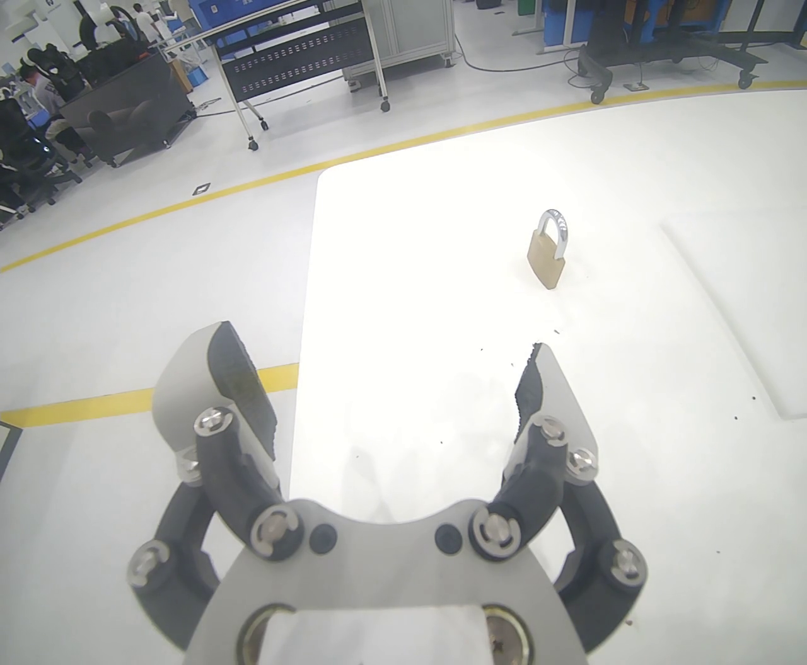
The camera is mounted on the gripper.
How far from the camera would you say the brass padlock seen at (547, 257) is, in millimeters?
256 millimeters

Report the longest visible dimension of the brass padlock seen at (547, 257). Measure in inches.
2.5 inches

